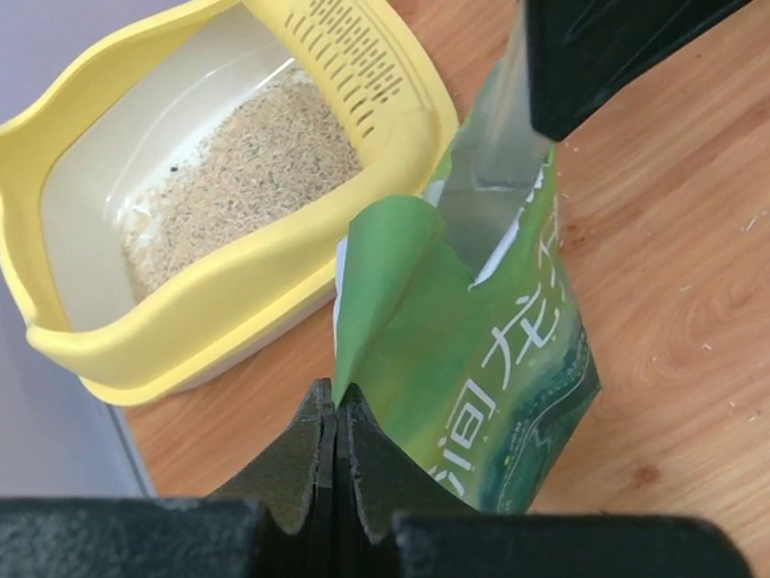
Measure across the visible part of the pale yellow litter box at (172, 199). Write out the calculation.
True size ≈ 34.4 cm
Edge pixels: (17, 303), (414, 38)
Size in the image = √((414 − 17)² + (303 − 38)²) = 477 px
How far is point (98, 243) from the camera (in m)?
0.57
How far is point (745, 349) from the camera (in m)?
0.36
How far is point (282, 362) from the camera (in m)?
0.49
